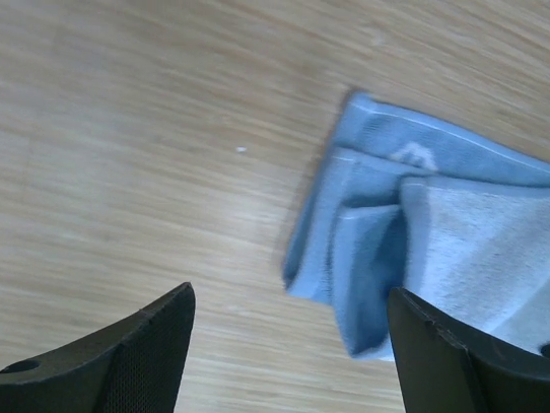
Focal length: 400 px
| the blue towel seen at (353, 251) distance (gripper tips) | 11.6 centimeters |
